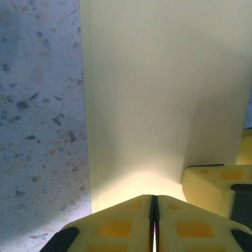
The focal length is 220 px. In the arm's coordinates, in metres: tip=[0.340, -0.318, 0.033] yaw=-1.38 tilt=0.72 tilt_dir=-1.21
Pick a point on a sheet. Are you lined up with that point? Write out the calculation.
Sheet: pixel (168, 93)
Spot straight below the gripper: (128, 183)
Offset right in the picture ~ 0.022 m
Offset up in the picture ~ 0.044 m
Picture right, in the arm's axes = (cos(yaw), sin(yaw)) = (cos(-1.38), sin(-1.38)) = (0.190, -0.982)
Picture up, in the arm's axes = (-sin(yaw), cos(yaw)) = (0.982, 0.190)
Move = offset right * picture right + offset up * picture up = 0.022 * (0.190, -0.982) + 0.044 * (0.982, 0.190) = (0.047, -0.013) m
Target = tip + move = (0.340, -0.318) + (0.047, -0.013) = (0.387, -0.331) m
Distance to move = sqrt(0.047**2 + (-0.013)**2) = 0.049 m
Lined up (within 0.02 m)? 0.049 >= 0.02, so no
